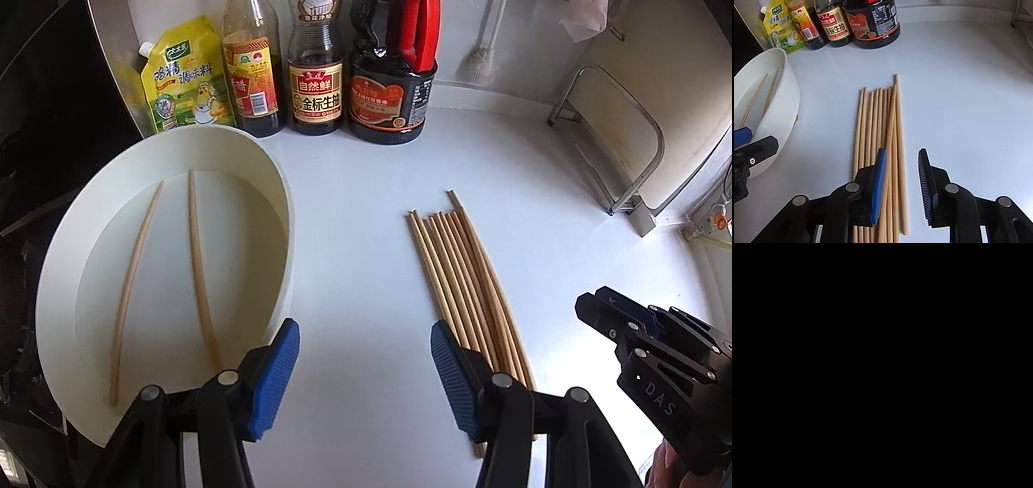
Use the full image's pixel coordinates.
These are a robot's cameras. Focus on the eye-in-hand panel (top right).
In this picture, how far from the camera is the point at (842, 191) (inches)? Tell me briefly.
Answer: I'd estimate 3.1 inches.
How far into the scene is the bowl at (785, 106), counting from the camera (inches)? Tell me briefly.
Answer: Approximately 9.6 inches.
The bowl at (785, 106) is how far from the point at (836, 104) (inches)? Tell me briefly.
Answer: Estimated: 3.4 inches.
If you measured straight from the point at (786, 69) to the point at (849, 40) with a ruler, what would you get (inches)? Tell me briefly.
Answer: The distance is about 6.9 inches.
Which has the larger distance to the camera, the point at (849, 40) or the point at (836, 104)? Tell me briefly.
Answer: Probably the point at (849, 40).
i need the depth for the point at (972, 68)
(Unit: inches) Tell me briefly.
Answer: Somewhere near 10.2 inches.
